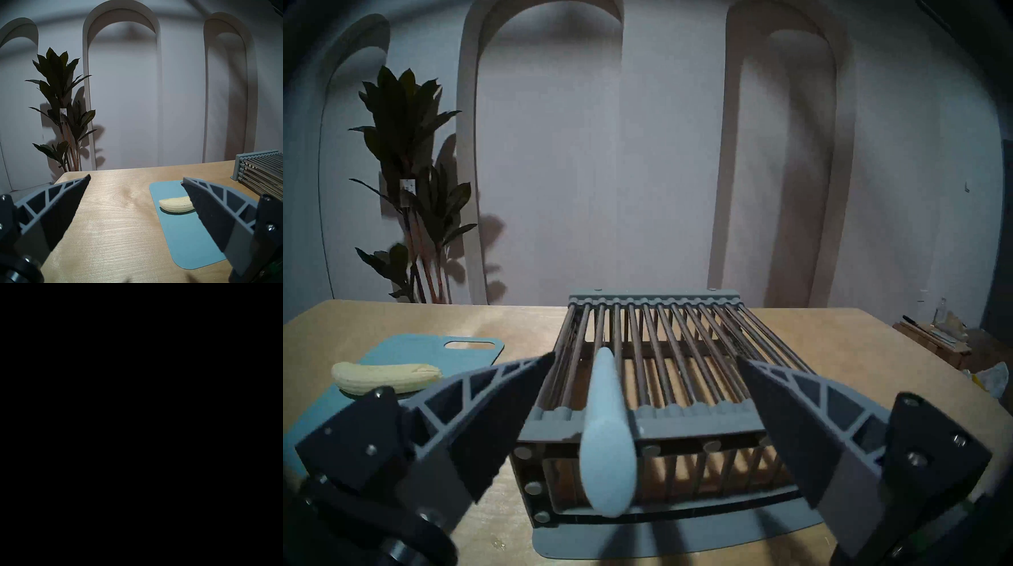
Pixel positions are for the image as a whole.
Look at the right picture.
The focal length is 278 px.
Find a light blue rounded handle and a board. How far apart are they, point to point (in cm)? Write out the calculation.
Light blue rounded handle: pixel (607, 434), depth ≈ 9.0 cm
Board: pixel (409, 352), depth ≈ 33.0 cm
Gap in the image plane ≈ 30.7 cm
Depth gap = 33.0 − 9.0 = 24.0 cm
Total distance = √(gap in the image plane² + depth gap²) = √(30.7² + 24.0²) = 39.0 cm
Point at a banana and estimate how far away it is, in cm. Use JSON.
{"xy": [387, 376], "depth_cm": 24.4}
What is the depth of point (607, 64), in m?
1.320
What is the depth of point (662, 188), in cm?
135.8
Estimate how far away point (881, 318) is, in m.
1.666
